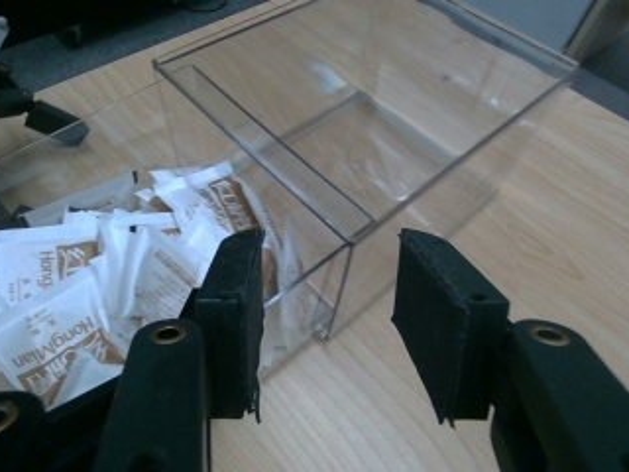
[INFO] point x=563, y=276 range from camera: 30.3 cm
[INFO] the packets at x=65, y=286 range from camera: 19.0 cm
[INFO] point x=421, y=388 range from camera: 25.2 cm
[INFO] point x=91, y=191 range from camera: 24.6 cm
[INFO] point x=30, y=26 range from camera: 125.0 cm
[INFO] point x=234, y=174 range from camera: 24.9 cm
